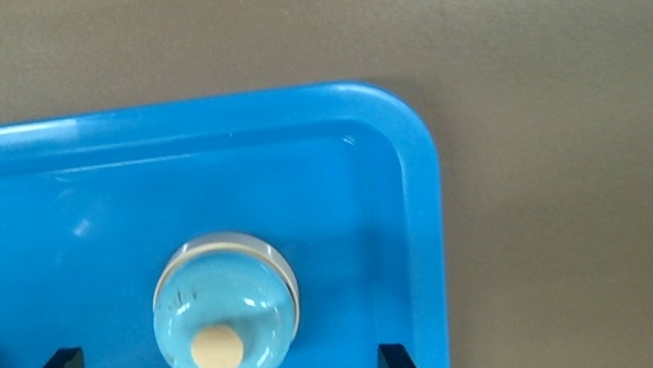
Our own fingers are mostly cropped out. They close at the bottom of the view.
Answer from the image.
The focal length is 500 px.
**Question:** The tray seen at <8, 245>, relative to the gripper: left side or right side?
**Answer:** left

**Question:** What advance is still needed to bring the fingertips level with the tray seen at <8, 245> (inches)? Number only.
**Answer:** 2.6

